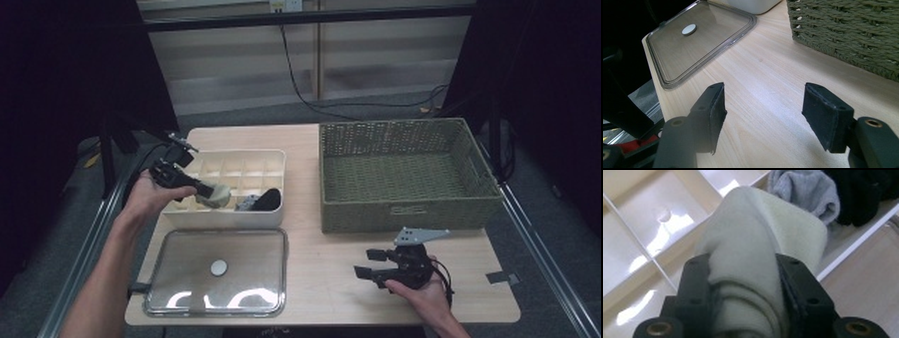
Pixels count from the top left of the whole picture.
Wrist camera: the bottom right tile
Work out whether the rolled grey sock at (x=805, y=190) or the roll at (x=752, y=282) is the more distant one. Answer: the rolled grey sock
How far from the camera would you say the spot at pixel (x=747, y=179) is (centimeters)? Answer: 25 cm
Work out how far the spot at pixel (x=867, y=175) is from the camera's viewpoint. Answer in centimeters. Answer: 18 cm
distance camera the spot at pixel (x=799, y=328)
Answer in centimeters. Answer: 8 cm
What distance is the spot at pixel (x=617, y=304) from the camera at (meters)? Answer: 0.20 m
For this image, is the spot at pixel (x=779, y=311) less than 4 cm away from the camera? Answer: nope
